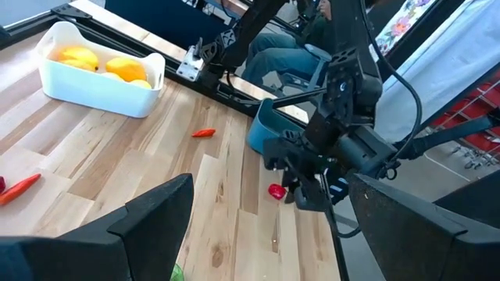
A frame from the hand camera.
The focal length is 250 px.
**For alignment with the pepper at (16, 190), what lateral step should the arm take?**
Left 307 mm.

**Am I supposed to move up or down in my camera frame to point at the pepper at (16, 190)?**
Down.

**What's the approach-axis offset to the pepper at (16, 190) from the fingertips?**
179 mm.

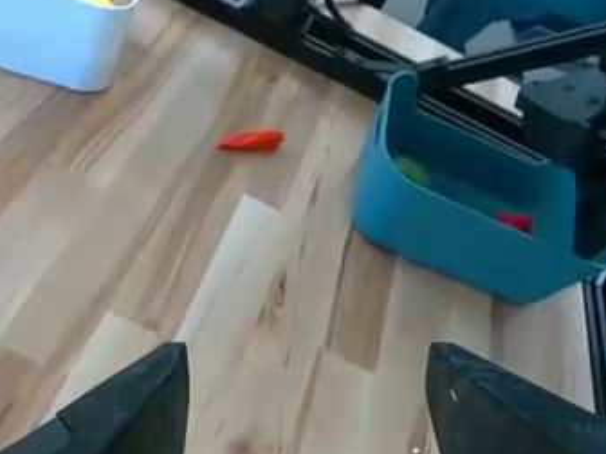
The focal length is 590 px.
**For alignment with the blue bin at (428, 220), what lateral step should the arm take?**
Right 109 mm.

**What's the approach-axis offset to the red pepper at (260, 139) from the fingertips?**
391 mm.

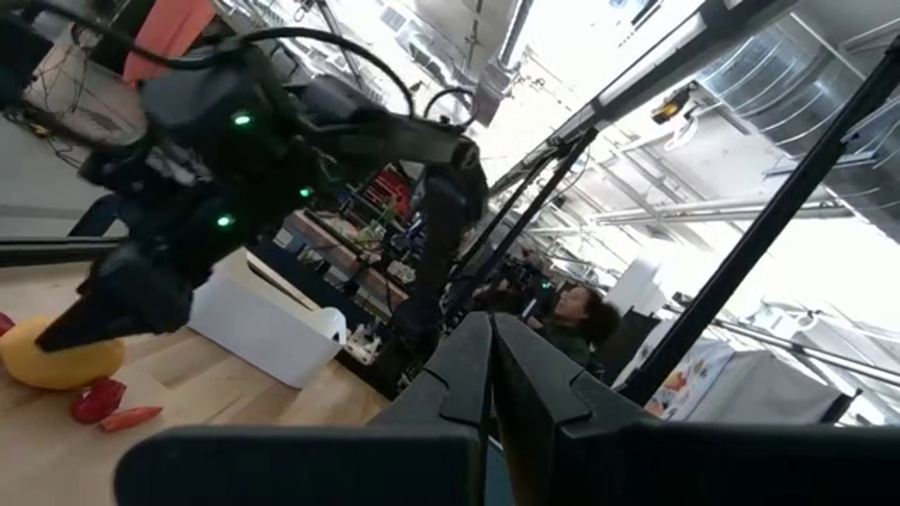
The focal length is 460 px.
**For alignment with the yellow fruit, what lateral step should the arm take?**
Left 287 mm.

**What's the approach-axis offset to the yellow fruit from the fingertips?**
176 mm.

